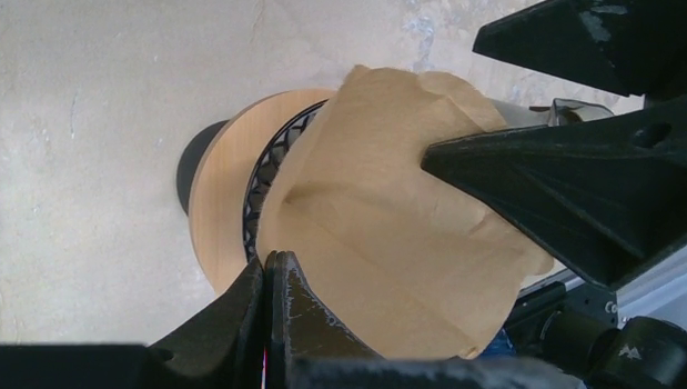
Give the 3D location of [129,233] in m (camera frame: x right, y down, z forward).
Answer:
(-0.153, 0.028, 0.328)

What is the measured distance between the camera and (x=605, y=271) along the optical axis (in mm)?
171

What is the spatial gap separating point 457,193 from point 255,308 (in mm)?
113

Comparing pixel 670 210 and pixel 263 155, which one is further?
pixel 263 155

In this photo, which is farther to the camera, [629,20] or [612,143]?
[629,20]

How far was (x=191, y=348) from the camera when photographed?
0.07m

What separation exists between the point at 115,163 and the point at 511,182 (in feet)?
0.85

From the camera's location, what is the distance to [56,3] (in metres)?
0.28

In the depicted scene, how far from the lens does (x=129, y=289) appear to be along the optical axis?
13.16 inches

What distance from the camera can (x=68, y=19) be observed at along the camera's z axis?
290mm

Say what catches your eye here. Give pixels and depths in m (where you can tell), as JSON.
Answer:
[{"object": "dripper", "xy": [265, 176]}, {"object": "brown coffee filter", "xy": [379, 231], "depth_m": 0.183}, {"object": "bench", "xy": [101, 42], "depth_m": 0.301}]

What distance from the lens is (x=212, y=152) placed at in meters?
0.21

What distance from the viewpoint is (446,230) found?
0.621 ft

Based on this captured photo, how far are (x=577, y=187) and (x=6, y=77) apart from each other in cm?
31.9

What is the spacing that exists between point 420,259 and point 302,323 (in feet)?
0.35

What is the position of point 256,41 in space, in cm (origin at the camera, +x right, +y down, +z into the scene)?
(-6.6, -11.5, 35.2)

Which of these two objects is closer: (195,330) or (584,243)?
(195,330)

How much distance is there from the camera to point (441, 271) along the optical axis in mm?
189
